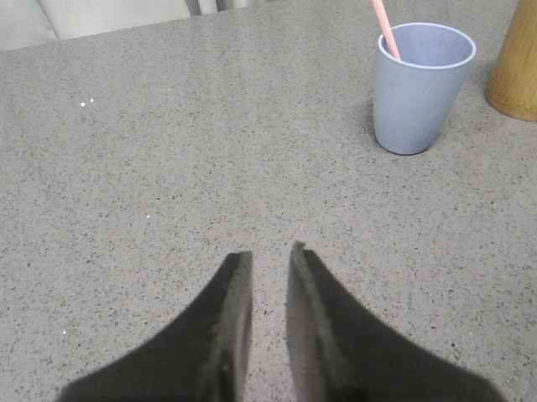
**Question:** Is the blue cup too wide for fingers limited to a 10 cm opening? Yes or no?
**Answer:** No

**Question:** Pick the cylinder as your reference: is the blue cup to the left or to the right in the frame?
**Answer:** Left

